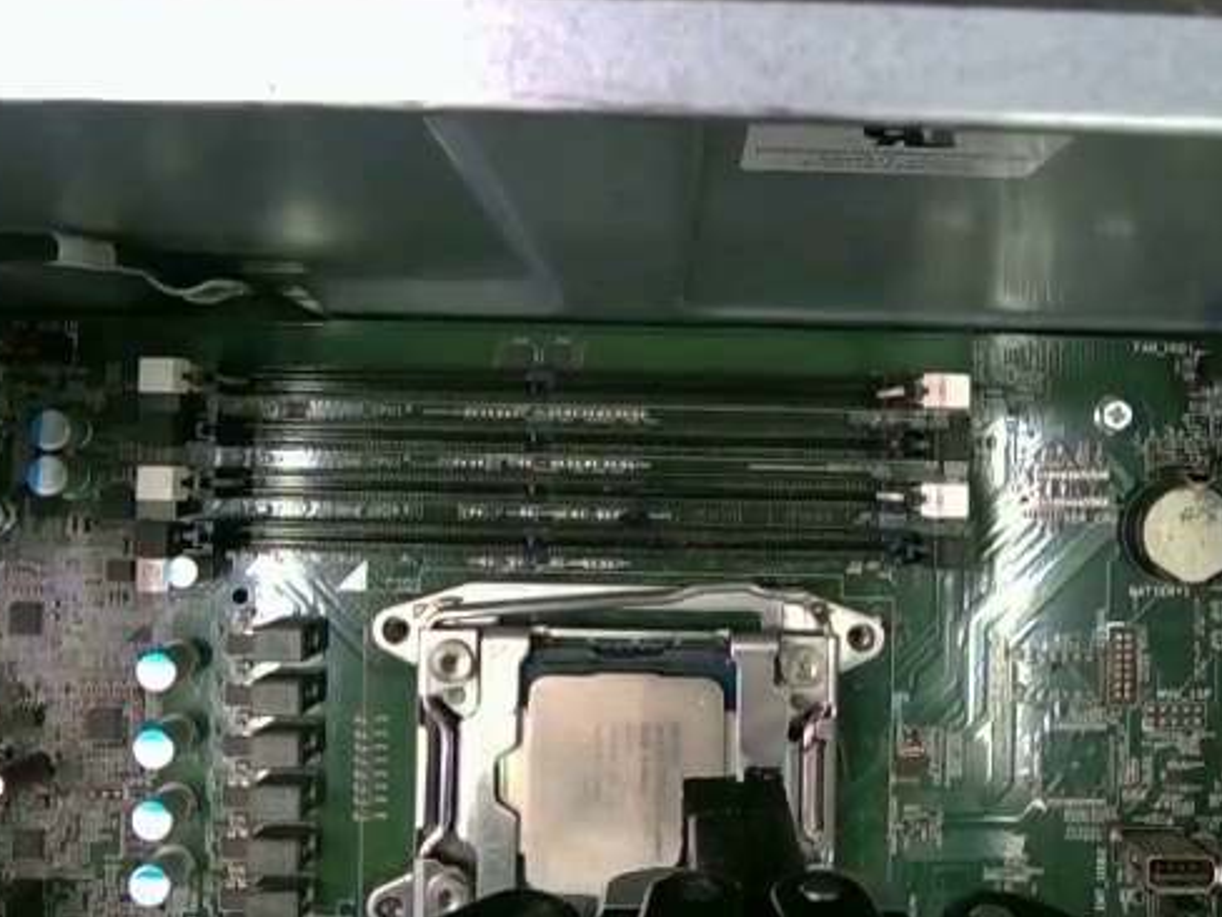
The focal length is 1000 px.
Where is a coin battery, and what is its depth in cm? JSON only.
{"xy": [1190, 529], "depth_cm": 19.9}
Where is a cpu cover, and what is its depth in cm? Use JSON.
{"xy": [444, 752], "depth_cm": 19.5}
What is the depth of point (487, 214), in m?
0.125
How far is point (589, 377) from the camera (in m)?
0.201
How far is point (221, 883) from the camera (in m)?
0.198
